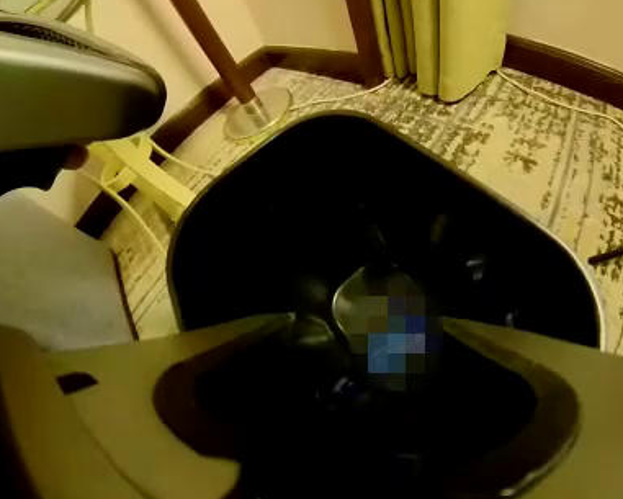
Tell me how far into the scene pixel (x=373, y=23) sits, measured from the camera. Depth: 0.458 metres.
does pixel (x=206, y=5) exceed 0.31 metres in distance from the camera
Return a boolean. true
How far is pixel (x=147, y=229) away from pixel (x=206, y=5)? approx 0.829 metres
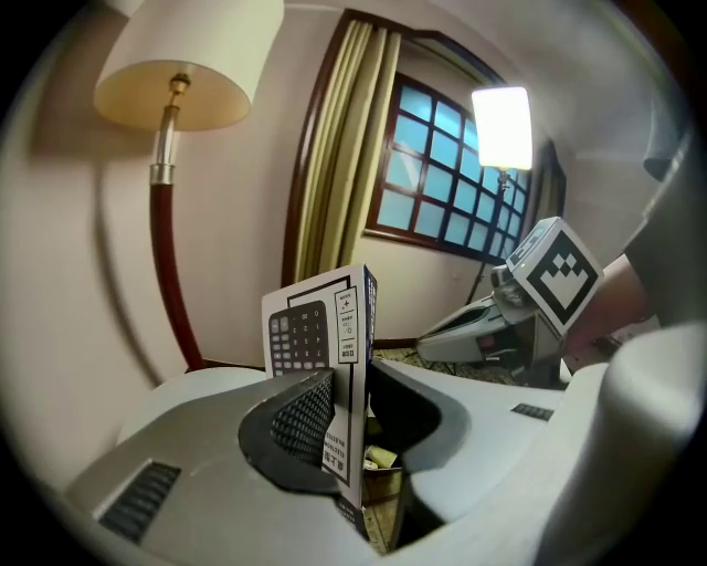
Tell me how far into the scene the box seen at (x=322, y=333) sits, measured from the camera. Depth: 0.115 metres.
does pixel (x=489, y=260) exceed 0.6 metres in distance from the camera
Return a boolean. true
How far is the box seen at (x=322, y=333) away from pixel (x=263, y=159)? approx 0.710 metres
